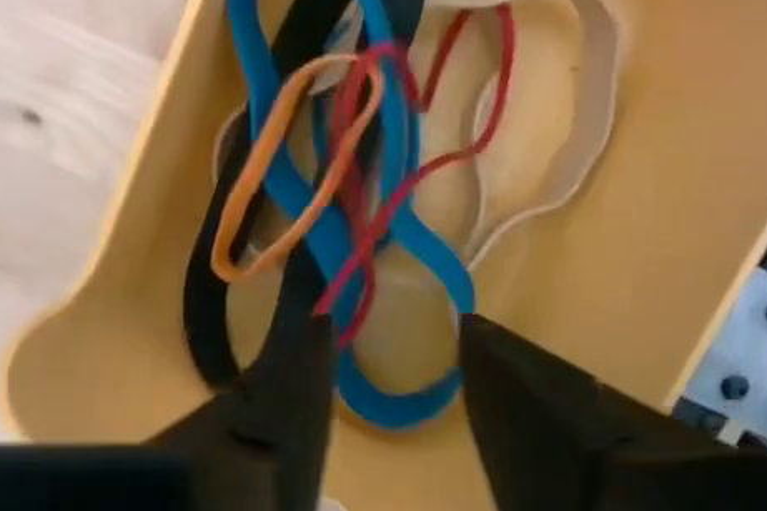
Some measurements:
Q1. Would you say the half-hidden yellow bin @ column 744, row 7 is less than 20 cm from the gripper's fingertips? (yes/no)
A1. Yes

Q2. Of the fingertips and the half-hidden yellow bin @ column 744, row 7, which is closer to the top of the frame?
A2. The half-hidden yellow bin @ column 744, row 7

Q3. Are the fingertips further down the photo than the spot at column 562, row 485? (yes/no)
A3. No

